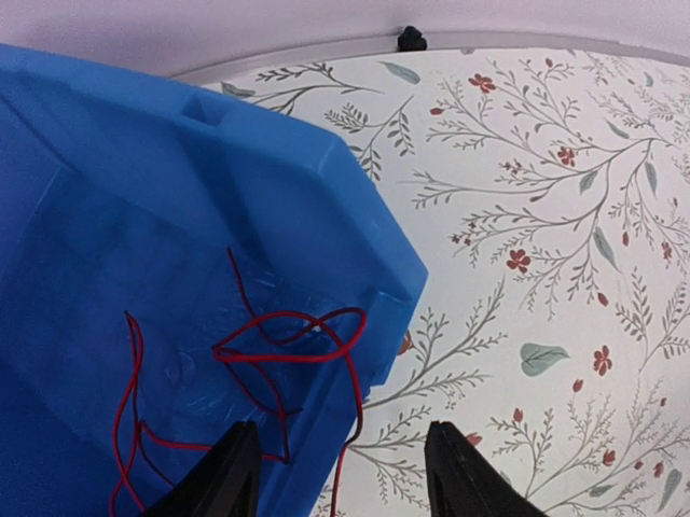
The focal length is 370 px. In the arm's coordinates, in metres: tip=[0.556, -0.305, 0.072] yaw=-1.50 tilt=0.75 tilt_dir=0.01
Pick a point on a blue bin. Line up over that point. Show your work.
Blue bin: at (130, 215)
Going straight down, the gripper lands at: (338, 421)
Gap right in the image ≈ -0.113 m
Gap up in the image ≈ 0.095 m
Image right, in the arm's axes = (cos(yaw), sin(yaw)) = (cos(-1.50), sin(-1.50)) = (0.071, -0.997)
Image up, in the arm's axes = (-sin(yaw), cos(yaw)) = (0.997, 0.071)
Move = gap right × image right + gap up × image up = -0.113 × (0.071, -0.997) + 0.095 × (0.997, 0.071) = (0.087, 0.119) m
New position = tip + move = (0.556, -0.305) + (0.087, 0.119) = (0.643, -0.186) m
Length of the move = √(0.087² + 0.119²) = 0.147 m
Lined up before moving (within 0.02 m)? 0.147 ≥ 0.02, so no
